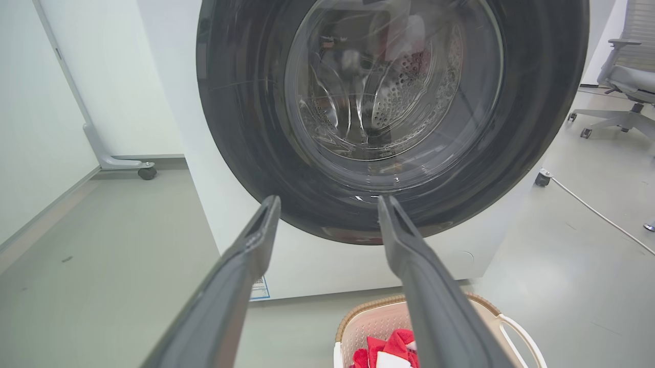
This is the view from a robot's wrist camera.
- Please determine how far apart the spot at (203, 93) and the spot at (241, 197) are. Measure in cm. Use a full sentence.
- The estimated distance from the spot at (241, 197) to the spot at (203, 93) is 19.4 cm.
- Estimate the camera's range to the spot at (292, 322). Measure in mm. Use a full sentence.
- The spot at (292, 322) appears at a camera distance of 556 mm.
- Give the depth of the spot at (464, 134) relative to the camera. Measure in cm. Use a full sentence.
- Seen from the camera, the spot at (464, 134) lies at a depth of 39.5 cm.
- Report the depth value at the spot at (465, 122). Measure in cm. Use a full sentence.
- Along the camera's viewing axis, the spot at (465, 122) is 39.3 cm out.
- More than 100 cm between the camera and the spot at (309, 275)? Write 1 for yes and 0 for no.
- 0
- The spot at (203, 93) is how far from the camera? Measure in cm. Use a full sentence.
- In camera coordinates, the spot at (203, 93) has a depth of 32.0 cm.
